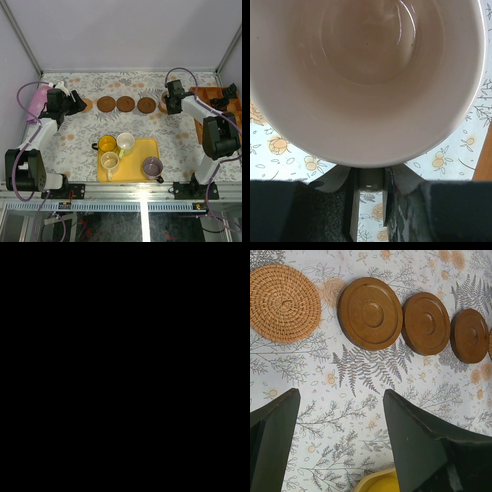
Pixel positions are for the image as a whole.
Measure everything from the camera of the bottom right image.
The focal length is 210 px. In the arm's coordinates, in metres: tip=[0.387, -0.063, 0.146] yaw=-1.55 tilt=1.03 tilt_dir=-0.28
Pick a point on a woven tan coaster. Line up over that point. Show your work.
Woven tan coaster: at (280, 303)
Going straight down, the gripper lands at: (295, 388)
Error right in the picture ≈ -0.024 m
Error up in the picture ≈ 0.105 m
Picture right, in the arm's axes = (cos(yaw), sin(yaw)) = (cos(-1.55), sin(-1.55)) = (0.021, -1.000)
Picture up, in the arm's axes = (-sin(yaw), cos(yaw)) = (1.000, 0.021)
Move = error right × picture right + error up × picture up = -0.024 × (0.021, -1.000) + 0.105 × (1.000, 0.021) = (0.104, 0.026) m
Target = tip + move = (0.387, -0.063) + (0.104, 0.026) = (0.491, -0.037) m
Distance to move = √(0.104² + 0.026²) = 0.107 m
Already lined up (within 0.02 m)? 0.107 ≥ 0.02, so no
